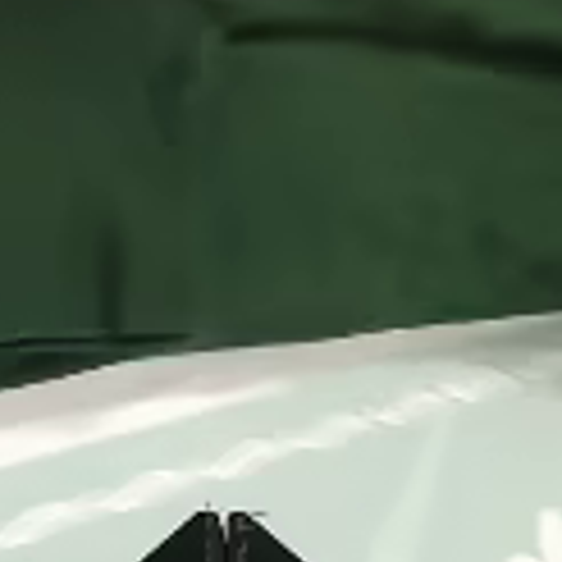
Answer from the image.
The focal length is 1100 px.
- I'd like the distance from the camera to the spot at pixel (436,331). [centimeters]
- Approx. 38.8 centimeters.
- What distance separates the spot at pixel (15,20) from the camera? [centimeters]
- Approx. 30.3 centimeters.
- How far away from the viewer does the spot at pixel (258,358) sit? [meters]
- Approx. 0.344 meters.
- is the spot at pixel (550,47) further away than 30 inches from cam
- No.
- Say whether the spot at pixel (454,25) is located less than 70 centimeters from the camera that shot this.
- Yes.
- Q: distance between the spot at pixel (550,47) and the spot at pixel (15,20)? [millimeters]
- Approx. 209 millimeters.
